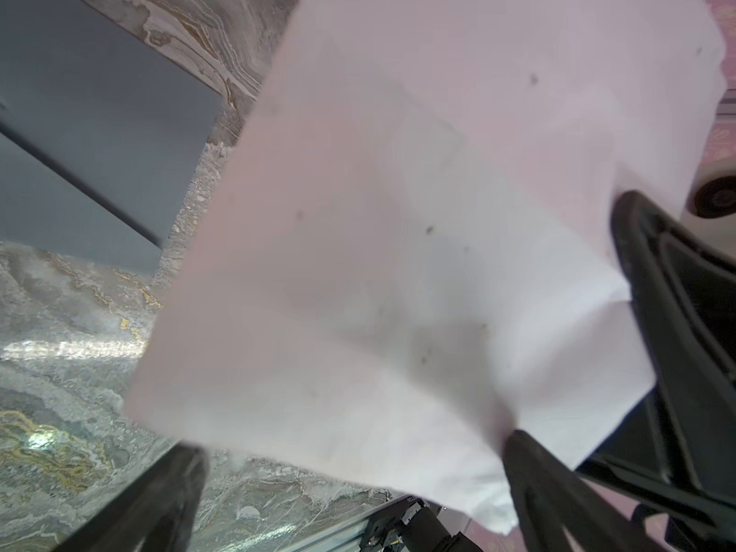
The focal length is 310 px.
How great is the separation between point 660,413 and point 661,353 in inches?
0.93

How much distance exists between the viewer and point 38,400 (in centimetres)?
17.2

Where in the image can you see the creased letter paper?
(396, 239)

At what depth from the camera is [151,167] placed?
0.17 m

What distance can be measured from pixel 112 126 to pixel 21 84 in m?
0.03

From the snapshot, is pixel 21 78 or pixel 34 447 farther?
pixel 34 447

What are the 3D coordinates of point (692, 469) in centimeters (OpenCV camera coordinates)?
(9.0, 5.1, 9.1)

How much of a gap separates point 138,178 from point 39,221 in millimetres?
48

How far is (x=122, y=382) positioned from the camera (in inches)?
7.72

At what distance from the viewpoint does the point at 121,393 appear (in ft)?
0.65

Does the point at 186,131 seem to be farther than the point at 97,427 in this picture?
No

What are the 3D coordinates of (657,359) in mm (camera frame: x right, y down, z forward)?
(76, 21, 85)

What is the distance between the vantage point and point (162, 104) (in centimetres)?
16.2

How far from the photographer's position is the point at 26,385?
0.546 feet

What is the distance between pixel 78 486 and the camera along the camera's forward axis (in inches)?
7.87

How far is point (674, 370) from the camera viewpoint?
83 mm

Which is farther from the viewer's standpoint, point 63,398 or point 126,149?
point 63,398

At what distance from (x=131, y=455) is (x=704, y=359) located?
30.2cm
